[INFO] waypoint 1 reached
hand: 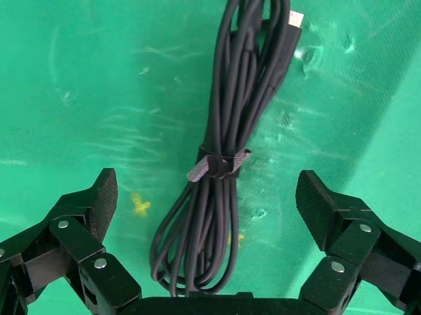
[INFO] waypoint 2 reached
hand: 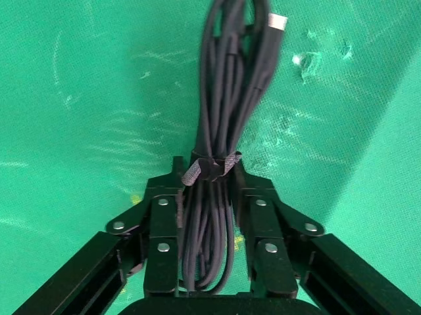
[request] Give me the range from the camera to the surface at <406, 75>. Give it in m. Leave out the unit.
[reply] 0.162
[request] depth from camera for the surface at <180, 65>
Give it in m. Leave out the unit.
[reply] 0.158
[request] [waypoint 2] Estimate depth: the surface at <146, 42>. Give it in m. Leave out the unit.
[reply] 0.155
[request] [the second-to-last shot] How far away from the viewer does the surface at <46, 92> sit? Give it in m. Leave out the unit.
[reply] 0.157
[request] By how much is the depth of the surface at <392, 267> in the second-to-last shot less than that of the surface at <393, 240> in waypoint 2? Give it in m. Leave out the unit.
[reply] 0.084
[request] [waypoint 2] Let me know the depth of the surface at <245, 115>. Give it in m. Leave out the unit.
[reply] 0.148
